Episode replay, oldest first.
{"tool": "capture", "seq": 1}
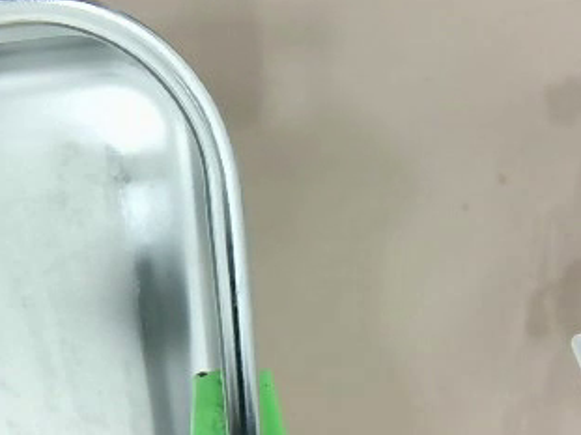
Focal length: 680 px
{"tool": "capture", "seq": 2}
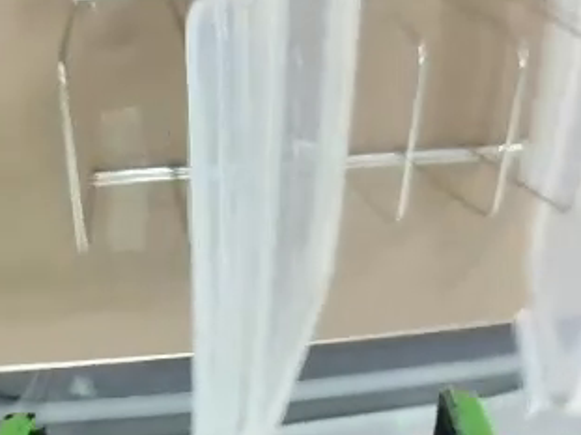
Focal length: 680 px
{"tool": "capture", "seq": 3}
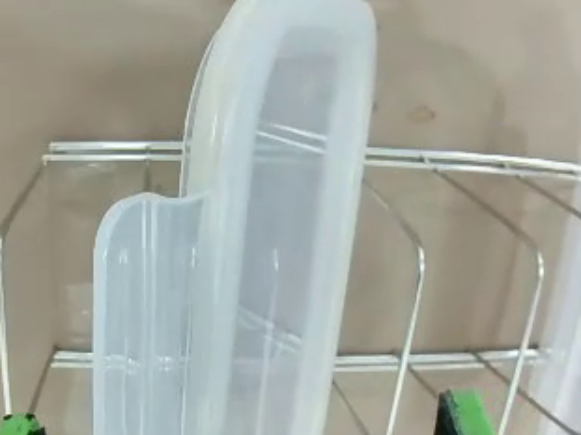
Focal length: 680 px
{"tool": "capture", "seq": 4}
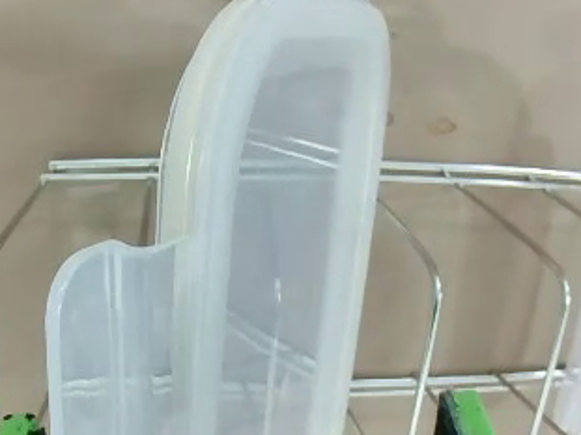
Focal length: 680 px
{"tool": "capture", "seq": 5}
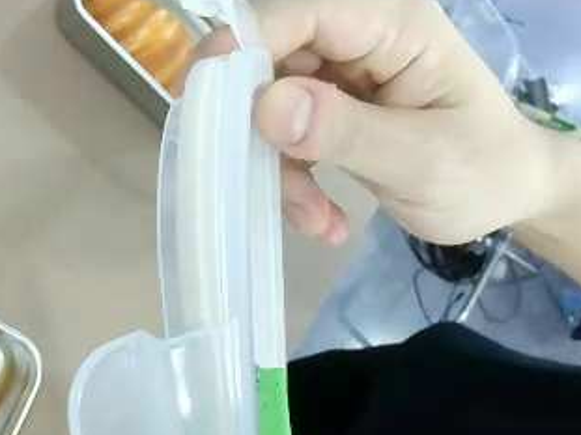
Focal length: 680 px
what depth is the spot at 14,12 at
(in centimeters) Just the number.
49.3

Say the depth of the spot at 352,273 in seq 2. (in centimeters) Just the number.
37.1

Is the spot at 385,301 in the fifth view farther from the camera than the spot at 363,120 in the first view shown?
yes

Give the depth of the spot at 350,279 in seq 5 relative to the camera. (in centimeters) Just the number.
193.0

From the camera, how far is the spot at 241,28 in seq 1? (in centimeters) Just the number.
34.6

